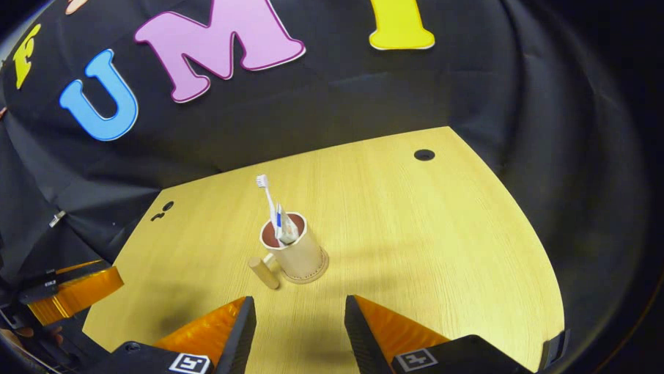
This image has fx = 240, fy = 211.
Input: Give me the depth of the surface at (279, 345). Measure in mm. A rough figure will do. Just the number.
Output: 270
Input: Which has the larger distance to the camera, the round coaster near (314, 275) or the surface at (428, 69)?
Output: surface at (428, 69)
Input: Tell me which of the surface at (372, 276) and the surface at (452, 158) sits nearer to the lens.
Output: surface at (372, 276)
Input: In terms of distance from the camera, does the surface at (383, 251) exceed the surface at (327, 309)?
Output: Yes.
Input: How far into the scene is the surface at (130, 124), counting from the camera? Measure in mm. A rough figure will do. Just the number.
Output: 495
